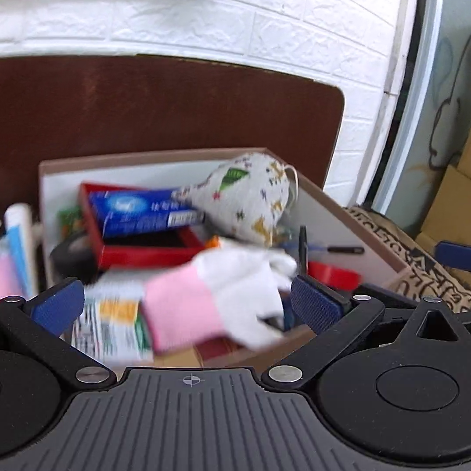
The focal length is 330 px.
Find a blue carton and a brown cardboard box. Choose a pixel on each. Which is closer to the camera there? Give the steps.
Blue carton: at (140, 214), depth ≈ 30.7 cm
Brown cardboard box: at (158, 157), depth ≈ 39.2 cm
Depths: 30.7 < 39.2
Closer to the camera: blue carton
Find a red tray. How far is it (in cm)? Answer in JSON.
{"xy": [149, 249], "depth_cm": 27.5}
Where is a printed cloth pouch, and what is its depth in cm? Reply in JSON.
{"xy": [246, 197], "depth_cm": 31.3}
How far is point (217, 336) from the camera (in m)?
0.222
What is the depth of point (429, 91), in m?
0.678
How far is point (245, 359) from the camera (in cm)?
17.5
